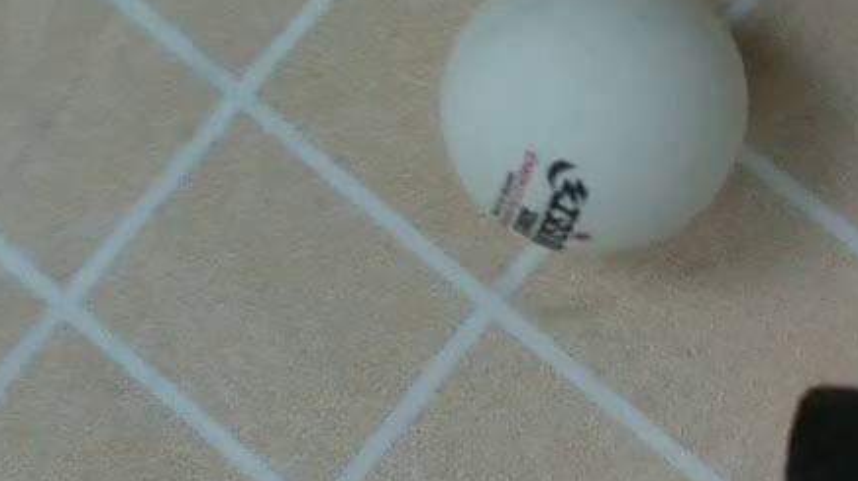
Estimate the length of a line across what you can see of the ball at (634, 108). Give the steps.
Actual span ≈ 3.8 cm
Edges: (443, 93), (744, 118)
Span in the image = √((744 − 443)² + (118 − 93)²) = 302 px
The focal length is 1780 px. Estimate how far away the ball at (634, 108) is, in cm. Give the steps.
Depth = focal length × actual span ÷ span in the image = 1780 × 3.8 ÷ 302 = 22.4 cm
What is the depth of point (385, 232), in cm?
25.7
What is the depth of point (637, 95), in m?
0.219
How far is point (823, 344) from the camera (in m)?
0.251
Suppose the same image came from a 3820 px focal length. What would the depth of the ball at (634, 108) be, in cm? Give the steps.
Depth = focal length × actual span ÷ span in the image = 3820 × 3.8 ÷ 302 = 48.1 cm
